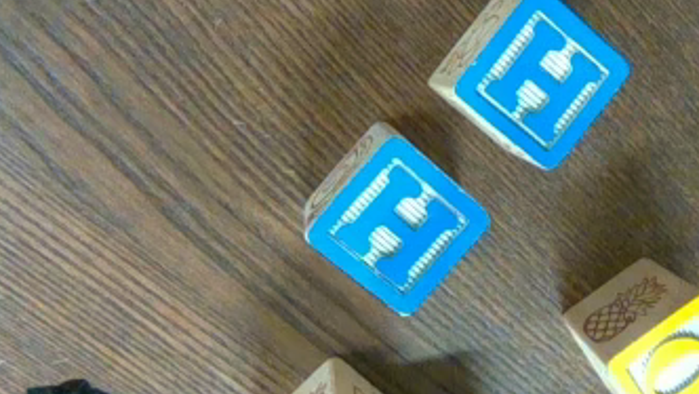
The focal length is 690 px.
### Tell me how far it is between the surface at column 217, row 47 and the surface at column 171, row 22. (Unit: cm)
1.2 cm

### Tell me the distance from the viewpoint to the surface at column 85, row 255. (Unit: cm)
17.7 cm

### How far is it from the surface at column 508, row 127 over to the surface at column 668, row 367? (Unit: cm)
7.4 cm

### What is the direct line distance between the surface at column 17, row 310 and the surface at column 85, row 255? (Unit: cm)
2.1 cm

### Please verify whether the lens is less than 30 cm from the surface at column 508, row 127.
Yes

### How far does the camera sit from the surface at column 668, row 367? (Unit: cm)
16.0 cm

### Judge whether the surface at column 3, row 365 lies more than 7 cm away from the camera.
Yes

